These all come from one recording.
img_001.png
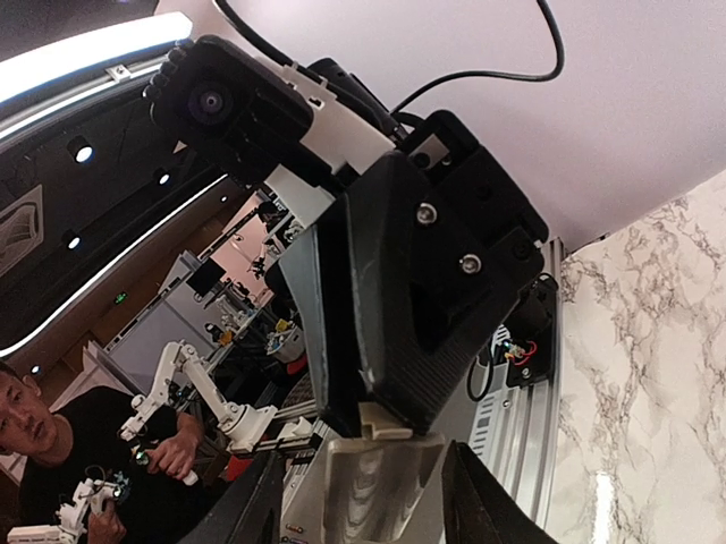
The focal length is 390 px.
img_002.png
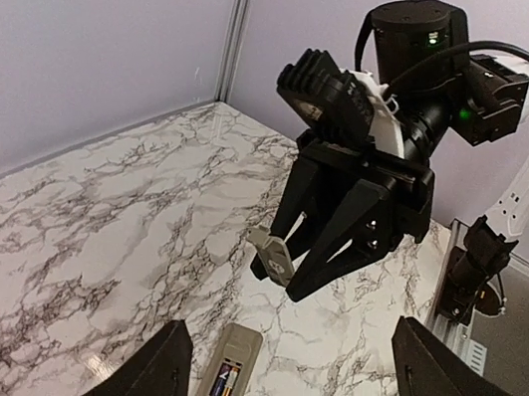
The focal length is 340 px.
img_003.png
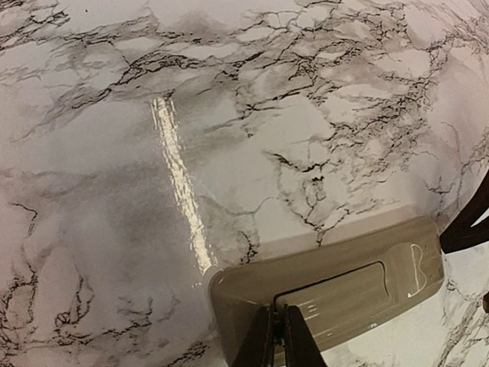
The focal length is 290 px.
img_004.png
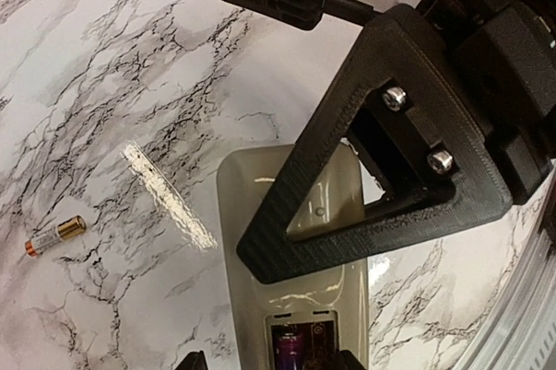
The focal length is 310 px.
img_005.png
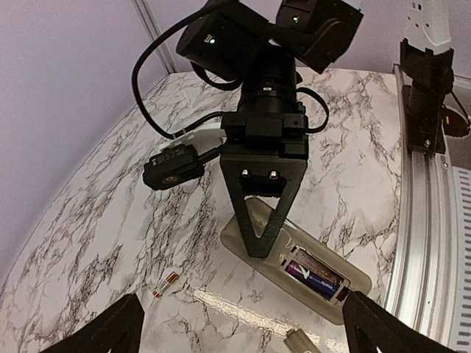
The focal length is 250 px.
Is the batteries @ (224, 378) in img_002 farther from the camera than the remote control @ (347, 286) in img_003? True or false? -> True.
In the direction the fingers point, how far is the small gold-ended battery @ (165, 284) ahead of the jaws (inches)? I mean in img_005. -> 6
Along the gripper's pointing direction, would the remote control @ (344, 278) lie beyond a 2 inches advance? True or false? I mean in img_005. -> True.
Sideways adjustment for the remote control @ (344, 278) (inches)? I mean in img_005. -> right by 3
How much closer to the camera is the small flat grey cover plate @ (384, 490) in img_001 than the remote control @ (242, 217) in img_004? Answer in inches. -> 1
